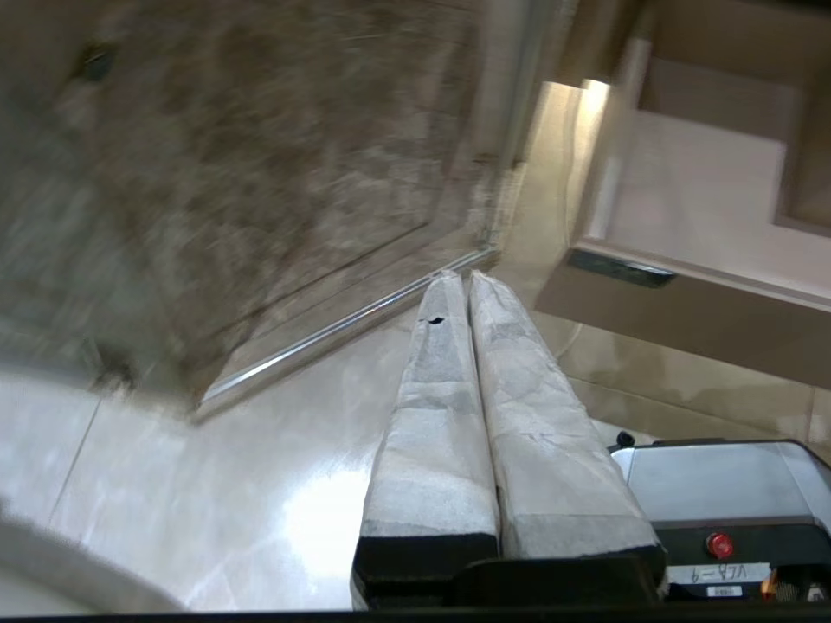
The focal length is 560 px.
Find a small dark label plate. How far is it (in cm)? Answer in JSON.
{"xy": [621, 267], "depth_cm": 54.1}
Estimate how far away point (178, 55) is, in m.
1.11
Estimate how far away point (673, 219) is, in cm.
73.6
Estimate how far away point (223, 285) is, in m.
0.98
